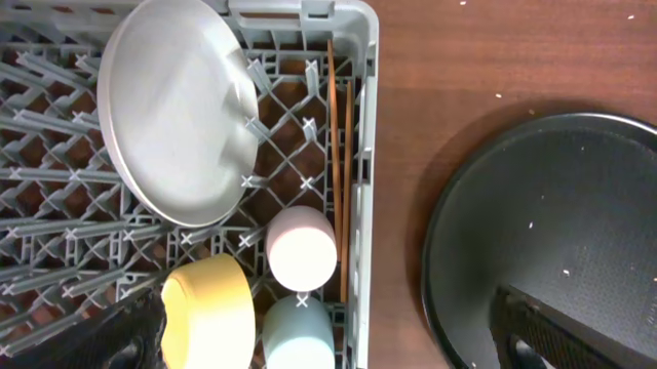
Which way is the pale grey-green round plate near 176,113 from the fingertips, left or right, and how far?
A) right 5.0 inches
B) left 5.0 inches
B) left 5.0 inches
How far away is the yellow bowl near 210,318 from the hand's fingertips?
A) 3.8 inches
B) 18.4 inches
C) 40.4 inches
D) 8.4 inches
D) 8.4 inches
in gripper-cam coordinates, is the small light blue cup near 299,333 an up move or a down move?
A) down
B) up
A) down
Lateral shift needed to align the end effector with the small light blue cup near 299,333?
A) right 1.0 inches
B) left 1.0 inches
B) left 1.0 inches
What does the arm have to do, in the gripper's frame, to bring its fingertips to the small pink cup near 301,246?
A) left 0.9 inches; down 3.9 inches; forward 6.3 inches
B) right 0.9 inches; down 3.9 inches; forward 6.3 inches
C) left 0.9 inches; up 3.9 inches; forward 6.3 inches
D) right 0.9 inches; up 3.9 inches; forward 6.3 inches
A) left 0.9 inches; down 3.9 inches; forward 6.3 inches
